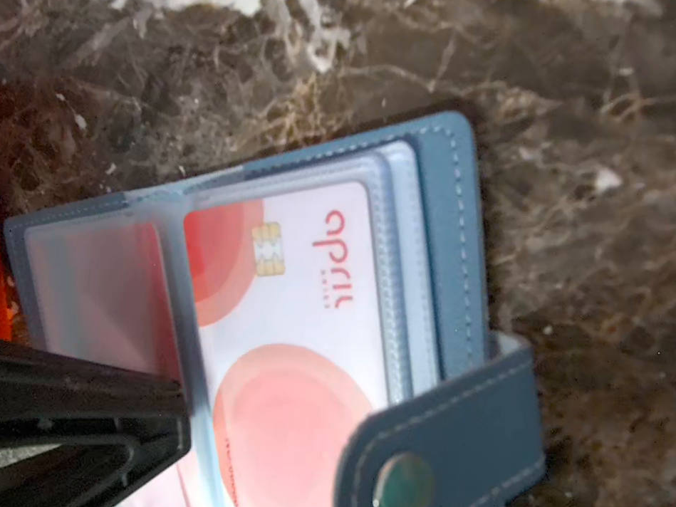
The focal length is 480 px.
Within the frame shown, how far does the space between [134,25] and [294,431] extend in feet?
0.38

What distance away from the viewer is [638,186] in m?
0.08

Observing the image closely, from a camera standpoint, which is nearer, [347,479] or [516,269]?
[347,479]

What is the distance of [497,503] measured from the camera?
0.259 feet

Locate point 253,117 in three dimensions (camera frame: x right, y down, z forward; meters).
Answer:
(-0.021, -0.031, 0.128)

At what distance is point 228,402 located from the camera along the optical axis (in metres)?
0.13

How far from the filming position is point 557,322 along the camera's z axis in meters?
0.09

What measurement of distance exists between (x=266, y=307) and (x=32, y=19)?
13.3 cm

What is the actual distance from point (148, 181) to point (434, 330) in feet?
0.33

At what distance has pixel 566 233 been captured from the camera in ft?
0.29

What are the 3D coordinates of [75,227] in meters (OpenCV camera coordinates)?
(-0.081, -0.007, 0.157)

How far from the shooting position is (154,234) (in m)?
0.14

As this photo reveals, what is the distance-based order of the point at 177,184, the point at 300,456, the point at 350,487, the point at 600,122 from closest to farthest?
1. the point at 350,487
2. the point at 600,122
3. the point at 300,456
4. the point at 177,184

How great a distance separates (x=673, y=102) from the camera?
7.9cm

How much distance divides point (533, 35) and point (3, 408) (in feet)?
0.41

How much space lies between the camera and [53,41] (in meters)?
0.17

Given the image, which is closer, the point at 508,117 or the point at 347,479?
the point at 347,479

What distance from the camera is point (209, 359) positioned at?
0.13 metres

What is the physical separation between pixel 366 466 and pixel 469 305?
4.1cm

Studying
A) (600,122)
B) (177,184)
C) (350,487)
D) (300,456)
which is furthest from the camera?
(177,184)

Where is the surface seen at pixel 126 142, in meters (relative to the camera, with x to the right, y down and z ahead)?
(-0.064, -0.031, 0.155)

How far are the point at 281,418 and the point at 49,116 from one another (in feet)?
0.43

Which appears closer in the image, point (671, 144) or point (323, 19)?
point (671, 144)
